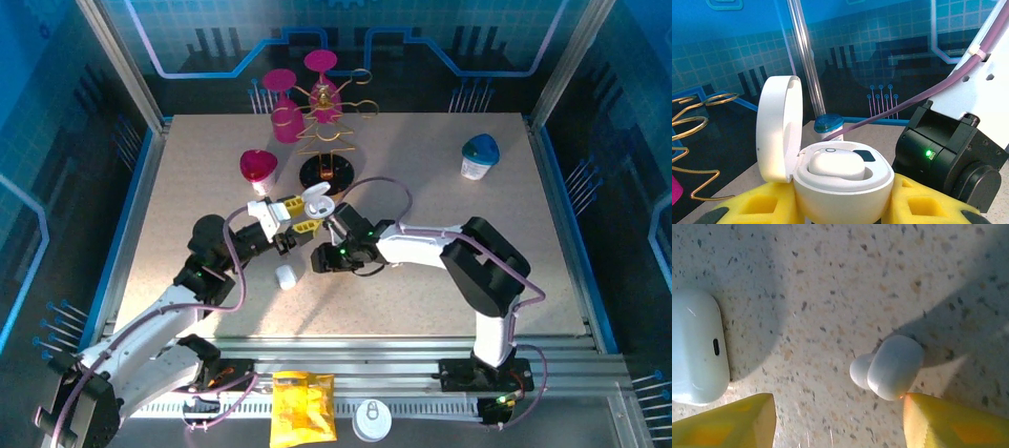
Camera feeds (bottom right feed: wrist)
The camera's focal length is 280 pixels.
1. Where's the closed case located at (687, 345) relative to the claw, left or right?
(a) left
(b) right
a
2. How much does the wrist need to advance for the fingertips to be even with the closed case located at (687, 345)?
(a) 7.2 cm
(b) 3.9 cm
b
